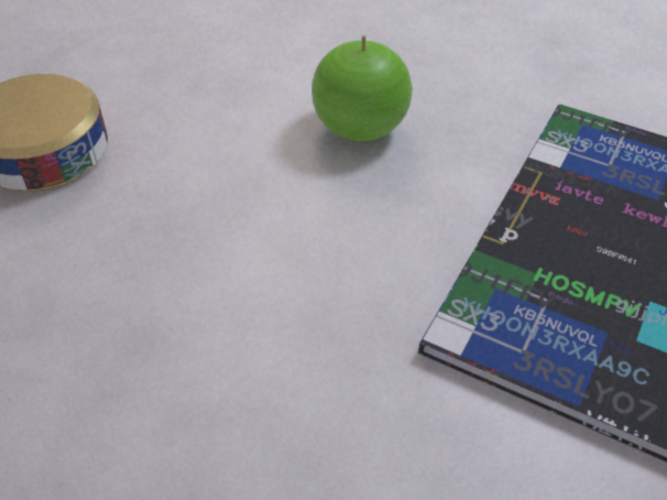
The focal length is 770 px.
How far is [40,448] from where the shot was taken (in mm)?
364

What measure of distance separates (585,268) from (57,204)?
318mm

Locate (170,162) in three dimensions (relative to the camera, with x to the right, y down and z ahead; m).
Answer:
(-0.107, -0.057, 0.505)

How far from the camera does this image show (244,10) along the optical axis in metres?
0.64

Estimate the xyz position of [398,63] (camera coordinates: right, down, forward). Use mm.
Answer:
(42, -119, 489)

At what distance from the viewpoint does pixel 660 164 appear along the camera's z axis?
0.49 m

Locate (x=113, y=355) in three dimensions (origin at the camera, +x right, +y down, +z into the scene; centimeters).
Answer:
(-11.4, 5.5, 40.1)

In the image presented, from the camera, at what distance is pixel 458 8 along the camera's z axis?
2.100ft

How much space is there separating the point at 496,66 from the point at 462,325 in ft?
0.85

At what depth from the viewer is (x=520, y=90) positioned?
1.842 feet

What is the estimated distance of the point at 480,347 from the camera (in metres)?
0.39

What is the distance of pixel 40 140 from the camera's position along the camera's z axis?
46.5cm

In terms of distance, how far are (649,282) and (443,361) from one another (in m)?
0.13

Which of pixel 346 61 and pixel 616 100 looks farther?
pixel 616 100

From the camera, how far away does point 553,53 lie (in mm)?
595

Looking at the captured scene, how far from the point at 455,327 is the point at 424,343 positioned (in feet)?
0.06

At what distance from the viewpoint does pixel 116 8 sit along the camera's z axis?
63.7 cm

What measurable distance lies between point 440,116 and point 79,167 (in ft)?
0.81

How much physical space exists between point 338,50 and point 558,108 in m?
0.16

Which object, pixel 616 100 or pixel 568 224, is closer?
pixel 568 224
